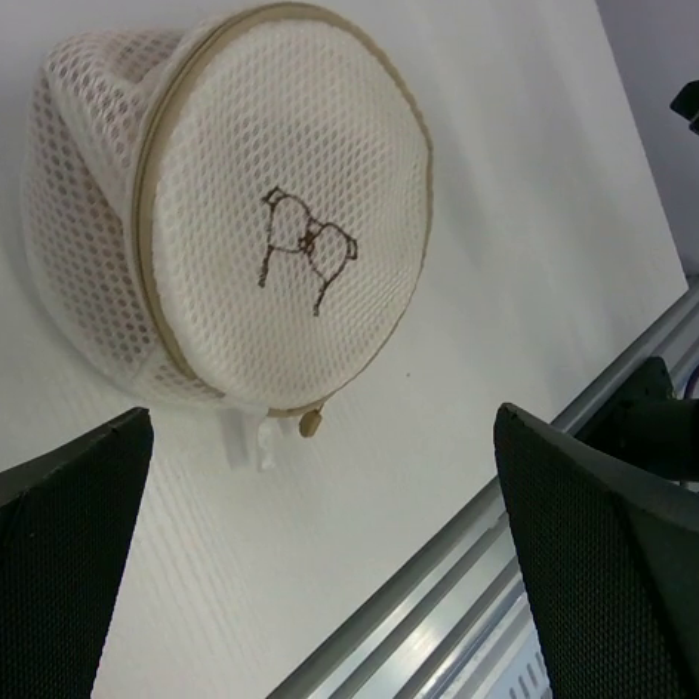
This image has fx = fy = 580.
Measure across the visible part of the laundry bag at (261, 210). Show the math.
Physical size ≈ 17.9 cm
Endpoints: (25, 163), (426, 243)
Size in the image = √((426 − 25)² + (243 − 163)²) = 409 px
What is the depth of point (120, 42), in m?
0.192
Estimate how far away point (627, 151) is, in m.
0.562
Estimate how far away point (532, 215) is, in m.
0.448
